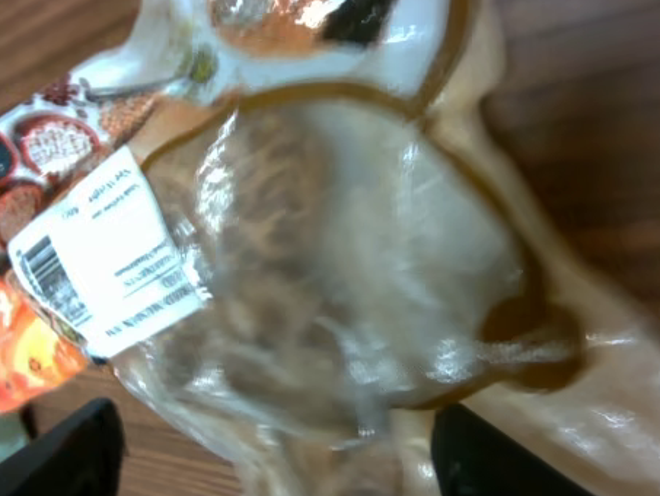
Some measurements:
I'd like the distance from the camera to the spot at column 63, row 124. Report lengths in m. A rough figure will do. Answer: Approx. 0.11 meters.
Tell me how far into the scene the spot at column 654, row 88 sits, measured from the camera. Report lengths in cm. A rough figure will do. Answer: Approx. 10 centimeters.
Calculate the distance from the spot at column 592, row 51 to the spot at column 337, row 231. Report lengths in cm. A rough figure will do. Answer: Approx. 6 centimeters.
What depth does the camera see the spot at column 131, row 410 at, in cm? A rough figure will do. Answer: Approx. 17 centimeters.
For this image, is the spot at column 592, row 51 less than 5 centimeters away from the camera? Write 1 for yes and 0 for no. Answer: 0
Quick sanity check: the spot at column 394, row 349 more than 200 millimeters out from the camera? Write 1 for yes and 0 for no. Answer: 0
